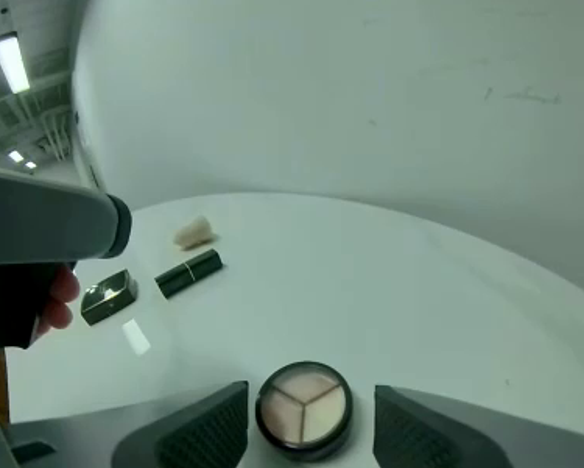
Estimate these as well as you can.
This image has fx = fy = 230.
(1) How far from the camera would you say the surface at (162, 181) is? No need to be exact.
Solution: The estimated depth of the surface at (162, 181) from the camera is 1.00 metres.
(2) Using depth, how far is the surface at (197, 119) from the surface at (408, 120)? No need to be exact.
Solution: The distance separating the surface at (197, 119) and the surface at (408, 120) is roughly 0.57 metres.
(3) How far away from the viewer does the surface at (130, 365) sit? No need to be exact.
Solution: The surface at (130, 365) appears at a camera distance of 0.16 metres.
